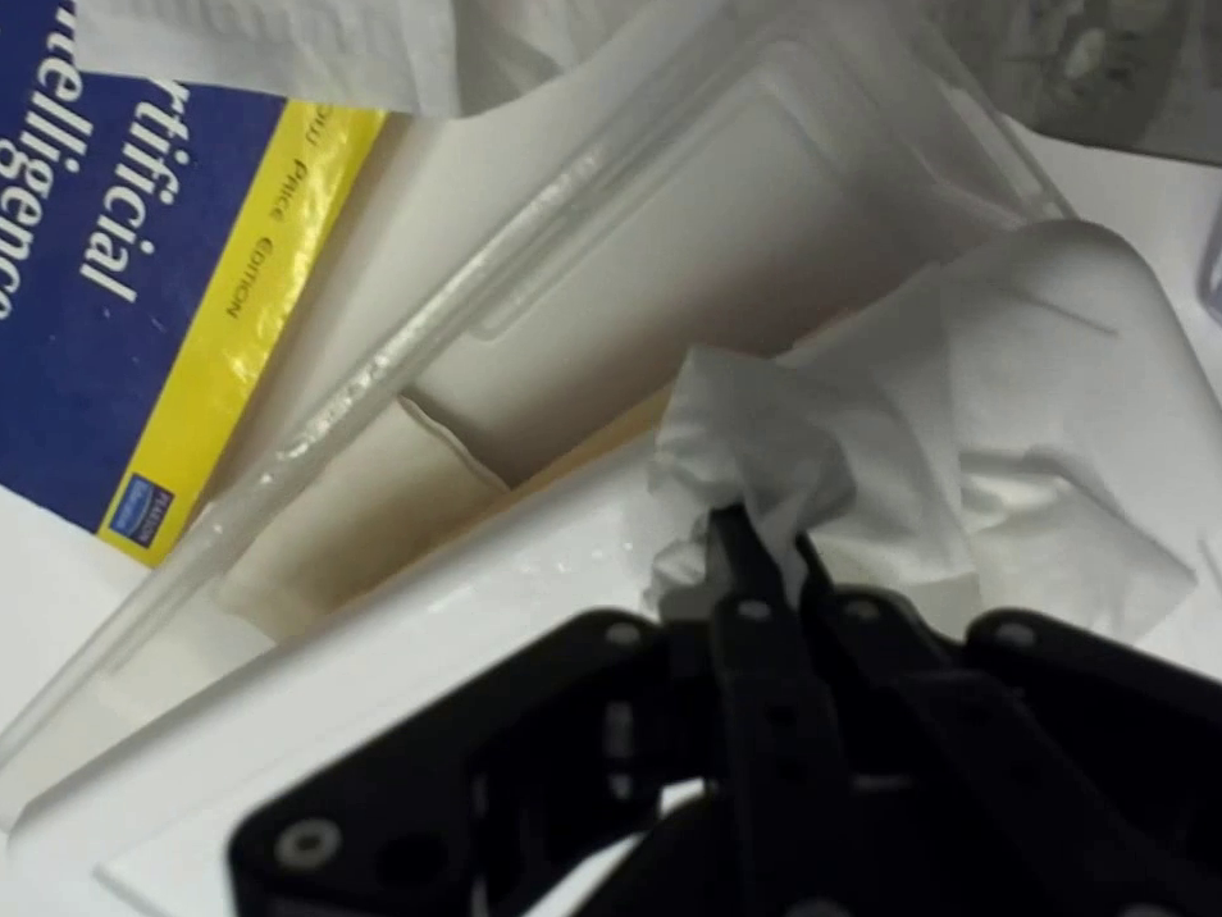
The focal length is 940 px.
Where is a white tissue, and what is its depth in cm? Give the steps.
Pixel: (409, 55)
Opposite edges: (77, 58), (586, 58)
Size in pixels = 586 - 77 = 509 px
True size: about 13.0 cm
Depth = focal length * true size / size in pixels = 940 * 13.0 / 509 = 24.0 cm
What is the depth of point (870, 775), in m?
0.107
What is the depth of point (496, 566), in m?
0.211
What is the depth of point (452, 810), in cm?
9.1
